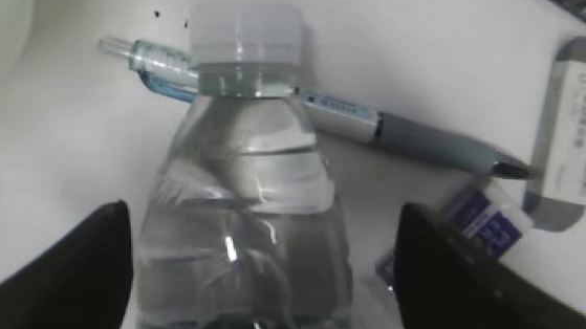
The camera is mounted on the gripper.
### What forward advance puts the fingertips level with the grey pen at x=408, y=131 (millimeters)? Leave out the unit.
53

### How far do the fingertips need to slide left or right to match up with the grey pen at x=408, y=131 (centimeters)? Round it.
5 right

